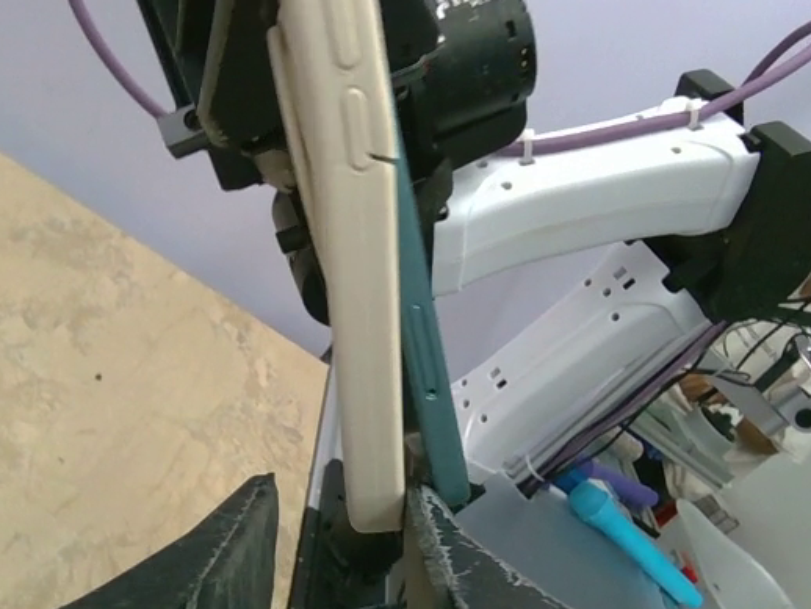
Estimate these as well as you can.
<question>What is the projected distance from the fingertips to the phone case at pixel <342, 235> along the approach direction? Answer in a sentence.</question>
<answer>The approach-axis offset between the TCP and the phone case at pixel <342, 235> is 0.016 m.</answer>
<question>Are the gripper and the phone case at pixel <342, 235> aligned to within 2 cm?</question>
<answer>no</answer>
